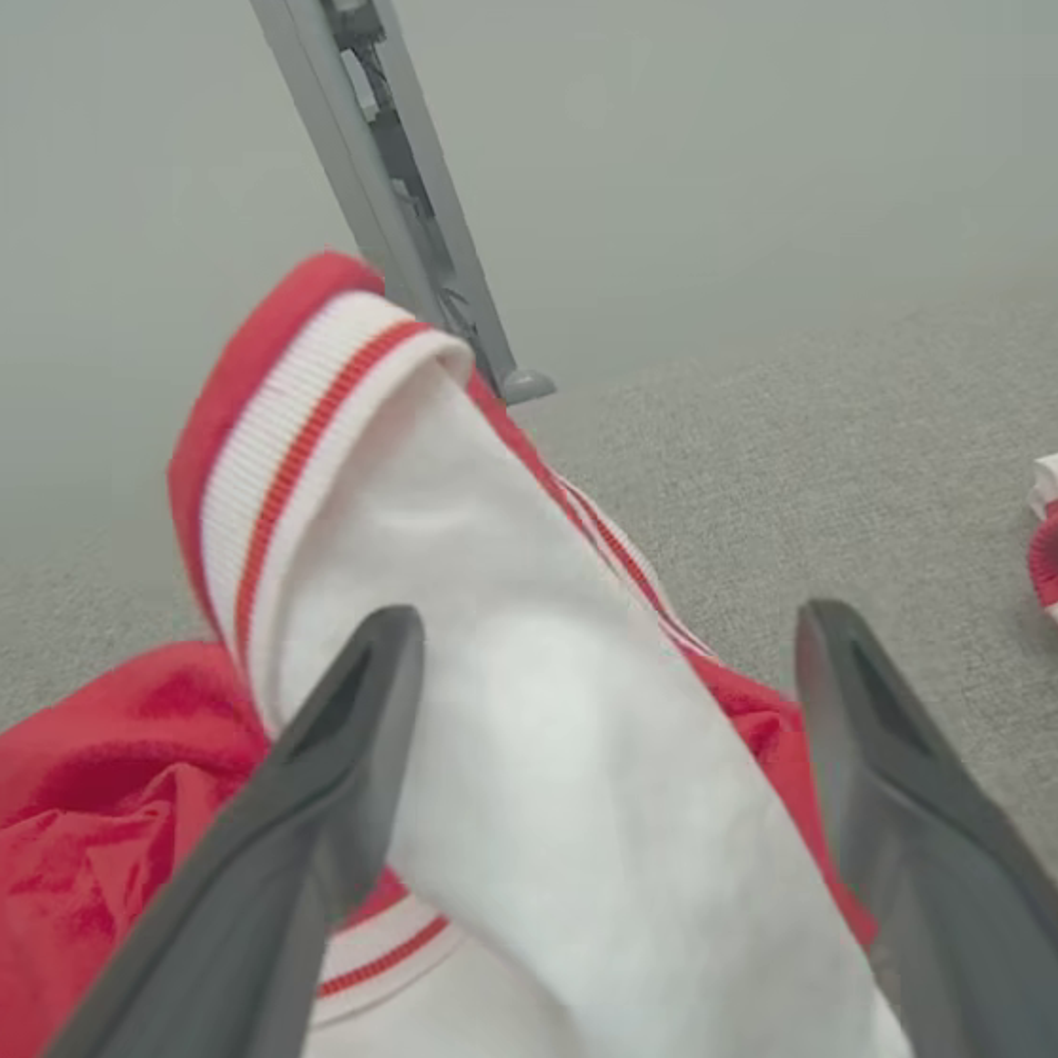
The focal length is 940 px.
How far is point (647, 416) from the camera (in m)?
0.344
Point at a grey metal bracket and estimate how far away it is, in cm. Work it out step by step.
Position in the image: (323, 25)
Edge pixels: (302, 115), (412, 67)
Size in pixels = √((412 - 302)² + (115 - 67)²) = 120 px
True size ≈ 7.3 cm
Distance = focal length × true size / size in pixels = 940 × 7.3 / 120 = 57.2 cm
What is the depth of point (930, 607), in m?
0.223
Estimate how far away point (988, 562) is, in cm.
23.1
